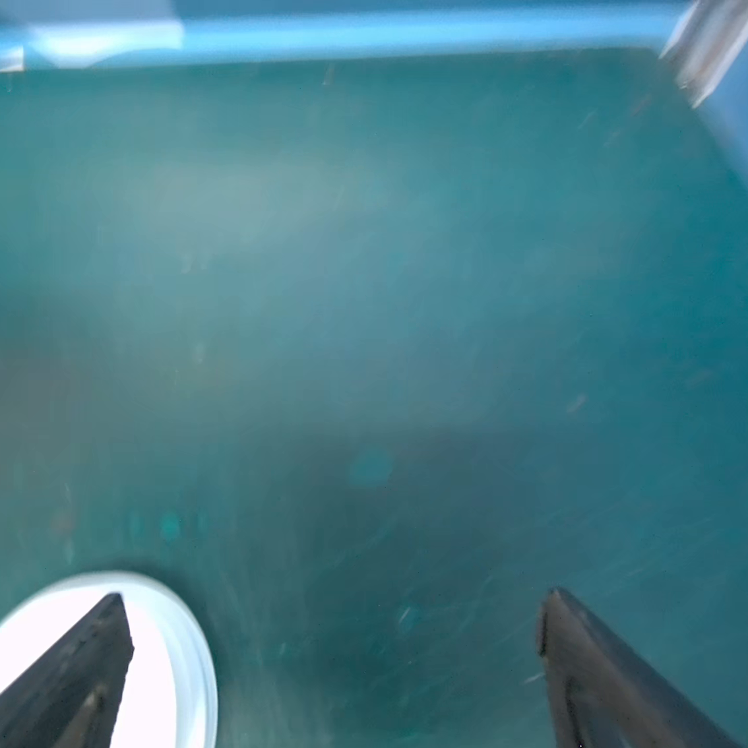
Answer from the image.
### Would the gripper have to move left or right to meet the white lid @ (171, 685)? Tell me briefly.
It's left for the white lid @ (171, 685).

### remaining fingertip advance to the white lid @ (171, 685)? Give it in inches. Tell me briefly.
Approximately 1.0 inches.

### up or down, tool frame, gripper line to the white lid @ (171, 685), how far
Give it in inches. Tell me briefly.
Looks like 2.5 inches down.

